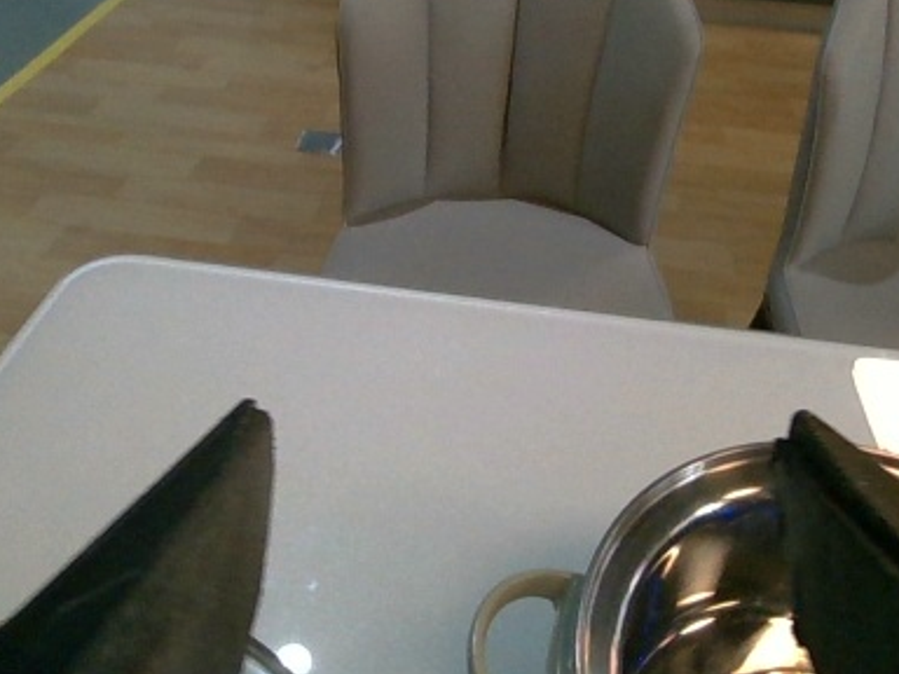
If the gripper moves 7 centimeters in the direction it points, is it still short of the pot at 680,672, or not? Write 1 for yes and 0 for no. 1
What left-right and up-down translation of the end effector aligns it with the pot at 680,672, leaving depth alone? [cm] Right 9.5 centimeters and down 27.9 centimeters.
